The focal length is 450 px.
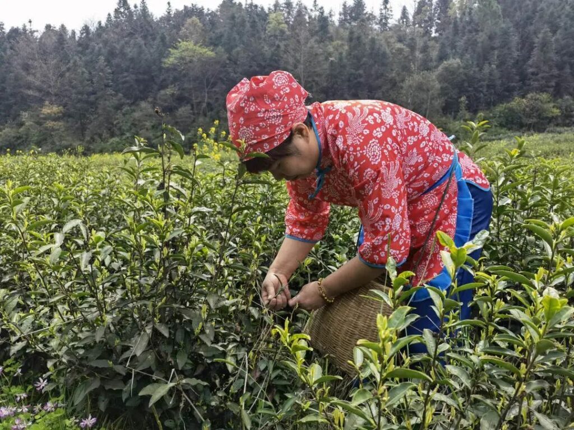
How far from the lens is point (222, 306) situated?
1.61m

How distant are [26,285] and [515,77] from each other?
55.1 metres

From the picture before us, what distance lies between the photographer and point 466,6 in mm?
79750

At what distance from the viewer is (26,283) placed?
6.56 feet

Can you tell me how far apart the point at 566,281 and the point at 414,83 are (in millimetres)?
45465

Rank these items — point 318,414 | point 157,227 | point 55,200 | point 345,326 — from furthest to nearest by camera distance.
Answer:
point 55,200 > point 345,326 > point 157,227 > point 318,414

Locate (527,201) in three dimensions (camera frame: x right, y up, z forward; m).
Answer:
(1.11, 0.06, 2.07)

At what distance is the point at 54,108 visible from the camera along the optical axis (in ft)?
142

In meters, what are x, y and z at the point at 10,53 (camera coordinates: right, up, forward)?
(-33.76, 19.73, 54.38)

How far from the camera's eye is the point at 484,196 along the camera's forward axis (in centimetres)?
185

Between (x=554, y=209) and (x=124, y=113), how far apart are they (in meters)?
46.1

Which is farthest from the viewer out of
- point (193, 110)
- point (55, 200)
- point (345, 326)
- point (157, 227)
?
point (193, 110)

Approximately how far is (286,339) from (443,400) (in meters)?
0.40

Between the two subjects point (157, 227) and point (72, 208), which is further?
point (72, 208)

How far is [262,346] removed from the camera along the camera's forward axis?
1626mm

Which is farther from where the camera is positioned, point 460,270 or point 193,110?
point 193,110

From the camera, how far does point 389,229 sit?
1.50 m

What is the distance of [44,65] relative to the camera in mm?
47344

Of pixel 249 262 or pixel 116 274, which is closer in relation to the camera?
pixel 116 274

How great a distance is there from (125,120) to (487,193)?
146 feet

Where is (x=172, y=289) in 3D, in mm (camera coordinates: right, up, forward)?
(-393, -257, 1528)

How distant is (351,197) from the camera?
1811 mm

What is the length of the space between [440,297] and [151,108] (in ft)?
148
